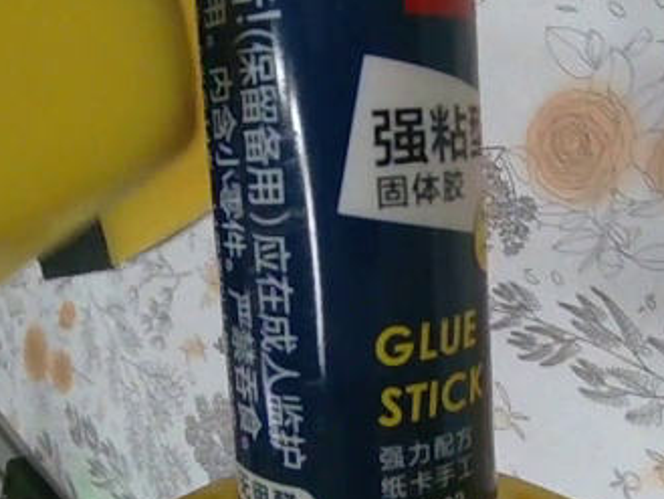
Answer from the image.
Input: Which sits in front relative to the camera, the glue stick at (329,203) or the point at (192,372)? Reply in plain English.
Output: Comparing the glue stick at (329,203) with the point at (192,372), the nearer to the camera is the glue stick at (329,203).
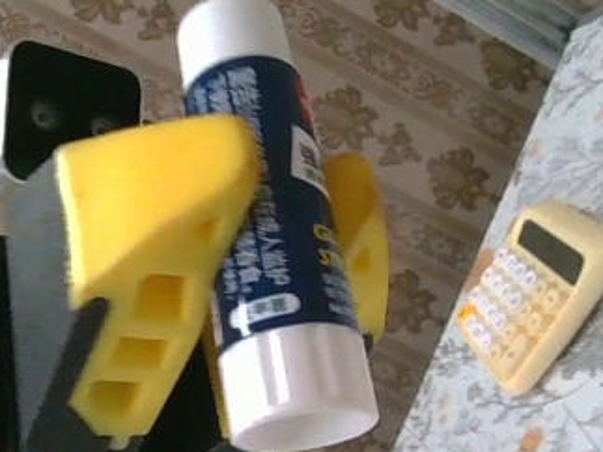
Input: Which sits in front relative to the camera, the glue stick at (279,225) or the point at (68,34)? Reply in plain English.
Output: Comparing the glue stick at (279,225) with the point at (68,34), the nearer to the camera is the glue stick at (279,225).
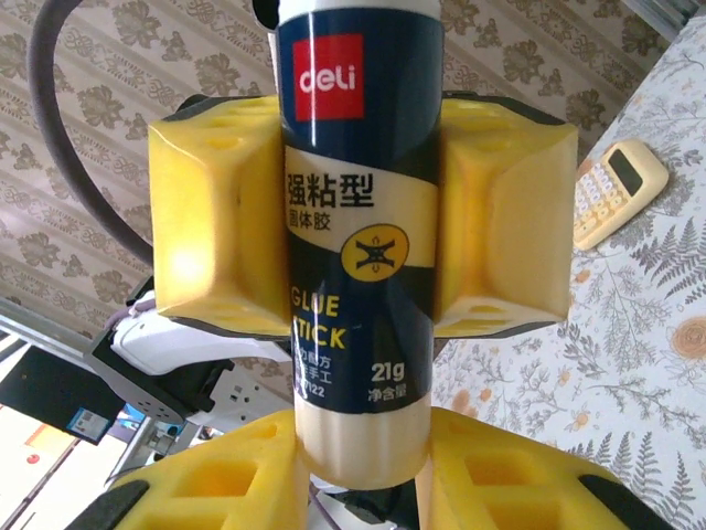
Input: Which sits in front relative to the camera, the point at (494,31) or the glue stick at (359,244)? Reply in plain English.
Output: Comparing the point at (494,31) with the glue stick at (359,244), the nearer to the camera is the glue stick at (359,244).
